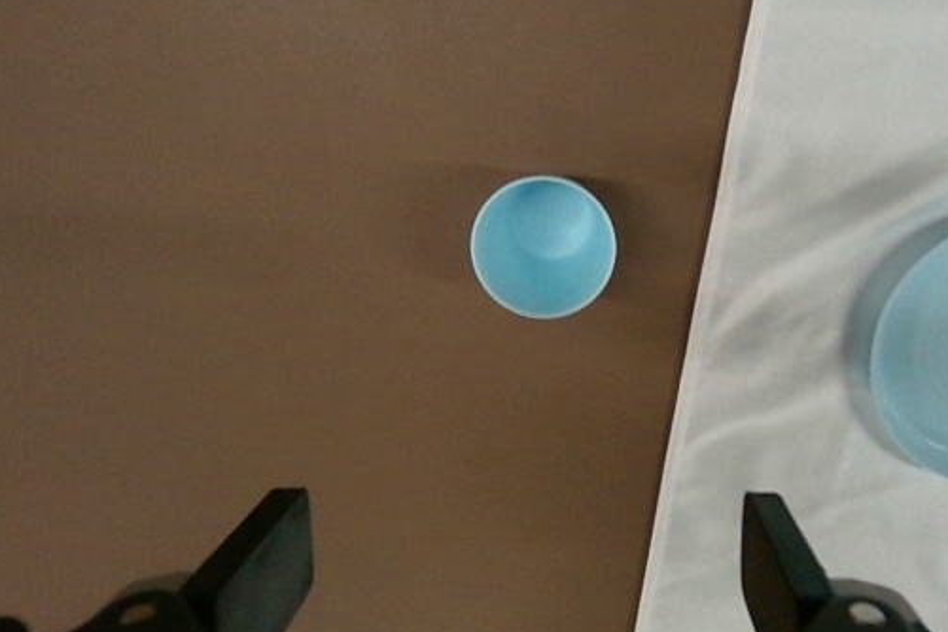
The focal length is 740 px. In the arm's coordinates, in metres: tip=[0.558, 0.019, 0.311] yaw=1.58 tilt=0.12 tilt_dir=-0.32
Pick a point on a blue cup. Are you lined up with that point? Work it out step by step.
Blue cup: at (544, 248)
Spot straight below the gripper: (573, 260)
Offset right in the picture ~ -0.019 m
Offset up in the picture ~ 0.005 m
Picture right, in the arm's axes = (cos(yaw), sin(yaw)) = (cos(1.58), sin(1.58)) = (-0.009, 1.000)
Picture up, in the arm's axes = (-sin(yaw), cos(yaw)) = (-1.000, -0.009)
Move = offset right * picture right + offset up * picture up = -0.019 * (-0.009, 1.000) + 0.005 * (-1.000, -0.009) = (-0.005, -0.019) m
Goal = tip + move = (0.558, 0.019) + (-0.005, -0.019) = (0.553, 0.000) m
Length of the move = sqrt((-0.005)**2 + (-0.019)**2) = 0.01965 m
Lined up (within 0.02 m)? 0.01965 < 0.02, so yes
